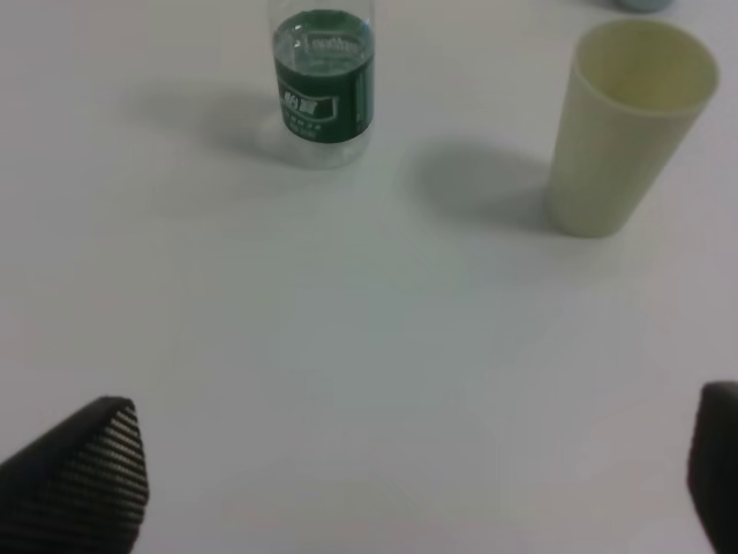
Tell me how far it is between pixel (49, 281) and pixel (537, 380). (Unit: centimeters)
=> About 26.4 cm
Seen from the camera, which is farther off, pixel (347, 439) or pixel (187, 196)?
=> Pixel (187, 196)
Depth reading at pixel (541, 146) (centimeters)?
=> About 46.1 cm
how much deeper in the frame is pixel (445, 64) than pixel (537, 380)
(Unit: centimeters)
=> About 16.0 cm
distance camera pixel (49, 281)
(Unit: centimeters)
=> About 38.0 cm
Pixel (590, 381) — depth (centimeters)?
=> About 35.3 cm
How long would a straight line from pixel (541, 146) to pixel (347, 439) be (centimeters)?
=> About 24.2 cm
